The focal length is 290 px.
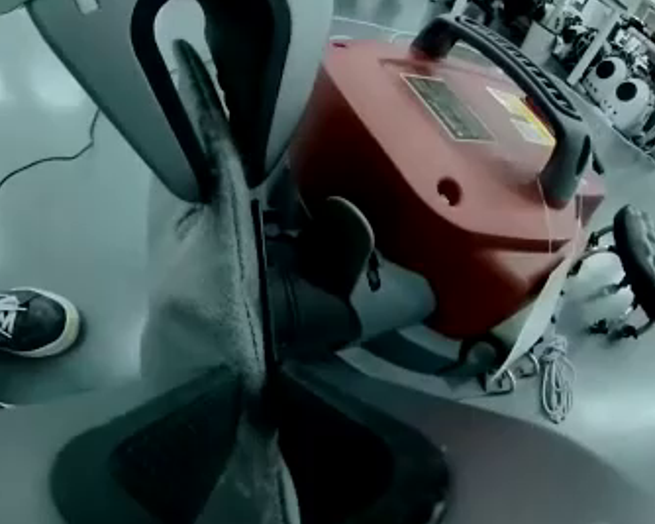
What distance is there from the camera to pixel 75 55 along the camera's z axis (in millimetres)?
52

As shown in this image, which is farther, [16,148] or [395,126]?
[16,148]

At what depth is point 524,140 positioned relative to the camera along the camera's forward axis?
0.573ft

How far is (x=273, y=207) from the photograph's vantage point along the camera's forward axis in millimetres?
212

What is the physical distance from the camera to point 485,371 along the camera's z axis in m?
0.20

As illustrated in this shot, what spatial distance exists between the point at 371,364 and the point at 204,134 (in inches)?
6.53

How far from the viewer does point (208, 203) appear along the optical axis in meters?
0.12

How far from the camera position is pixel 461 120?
15.7 cm

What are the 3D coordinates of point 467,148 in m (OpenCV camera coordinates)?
(0.074, -0.055, 0.144)

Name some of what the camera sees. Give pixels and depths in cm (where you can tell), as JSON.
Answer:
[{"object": "vacuum cleaner", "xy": [418, 183], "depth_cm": 12.0}, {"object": "dust bag", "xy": [208, 228]}]

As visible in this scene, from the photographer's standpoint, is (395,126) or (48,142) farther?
(48,142)

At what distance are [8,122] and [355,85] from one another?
3.282 ft

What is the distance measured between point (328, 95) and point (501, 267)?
11.8cm

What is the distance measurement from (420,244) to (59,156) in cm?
79.7

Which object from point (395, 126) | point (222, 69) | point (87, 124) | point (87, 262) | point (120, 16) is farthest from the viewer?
point (87, 124)

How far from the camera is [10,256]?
38.5 cm

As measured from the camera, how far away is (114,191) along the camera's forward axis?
19.98 inches

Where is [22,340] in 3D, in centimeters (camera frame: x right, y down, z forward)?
(-45.6, 14.7, 31.0)
